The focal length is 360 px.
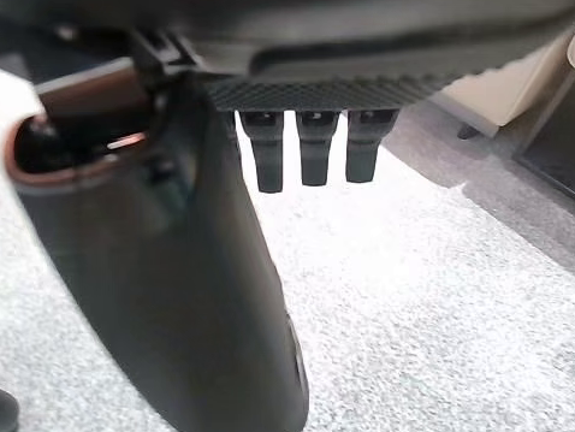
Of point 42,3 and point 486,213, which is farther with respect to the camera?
point 486,213

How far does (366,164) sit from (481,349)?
0.465 metres

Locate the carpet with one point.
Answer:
[476, 343]

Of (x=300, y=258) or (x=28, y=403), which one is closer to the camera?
(x=28, y=403)

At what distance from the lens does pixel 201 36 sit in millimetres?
50

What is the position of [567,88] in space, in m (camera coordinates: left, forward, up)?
(-0.448, 0.585, 0.205)

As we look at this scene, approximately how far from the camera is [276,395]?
9.5cm

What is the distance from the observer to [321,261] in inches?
22.40

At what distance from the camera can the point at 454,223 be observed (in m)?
0.634

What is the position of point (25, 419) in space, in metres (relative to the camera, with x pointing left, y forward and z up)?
(0.298, 0.414, -0.232)

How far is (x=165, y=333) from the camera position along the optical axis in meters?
0.072

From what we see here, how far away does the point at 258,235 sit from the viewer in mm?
81

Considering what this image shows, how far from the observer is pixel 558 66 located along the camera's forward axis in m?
0.615

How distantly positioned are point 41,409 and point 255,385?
0.470 m

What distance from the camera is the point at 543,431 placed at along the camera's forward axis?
437 mm

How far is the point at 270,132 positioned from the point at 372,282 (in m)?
0.459

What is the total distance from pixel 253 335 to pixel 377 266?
0.510 metres

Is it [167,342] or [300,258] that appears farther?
[300,258]
